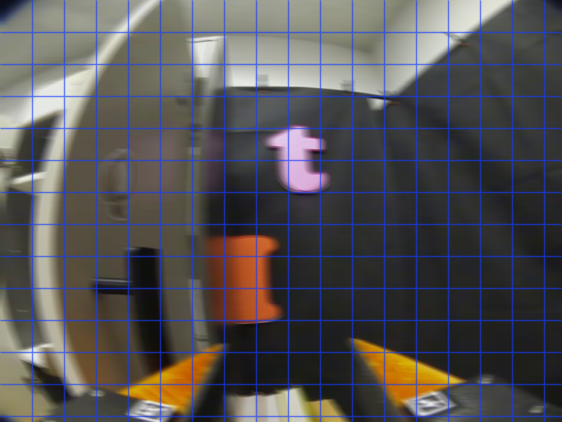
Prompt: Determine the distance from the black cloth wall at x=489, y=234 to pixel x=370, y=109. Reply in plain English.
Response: It's about 30.7 inches.

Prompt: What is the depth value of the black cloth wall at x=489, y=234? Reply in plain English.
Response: Estimated at 20.7 inches.

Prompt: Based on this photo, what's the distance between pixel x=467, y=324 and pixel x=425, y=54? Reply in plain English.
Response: About 64.2 inches, straight-line.

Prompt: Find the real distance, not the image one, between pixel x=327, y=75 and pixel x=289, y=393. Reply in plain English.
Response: I get 74.2 inches.

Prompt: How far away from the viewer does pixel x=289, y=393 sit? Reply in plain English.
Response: 17.5 inches from the camera.

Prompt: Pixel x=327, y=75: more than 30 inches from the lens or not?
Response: yep

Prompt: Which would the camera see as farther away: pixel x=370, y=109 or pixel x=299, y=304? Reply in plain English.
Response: My answer is pixel x=370, y=109.

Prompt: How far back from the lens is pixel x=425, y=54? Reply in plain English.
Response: Estimated at 43.5 inches.

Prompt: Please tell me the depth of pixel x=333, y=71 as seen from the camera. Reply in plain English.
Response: Maybe 61.4 inches.

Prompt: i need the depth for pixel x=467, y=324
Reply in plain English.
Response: 21.2 inches from the camera.

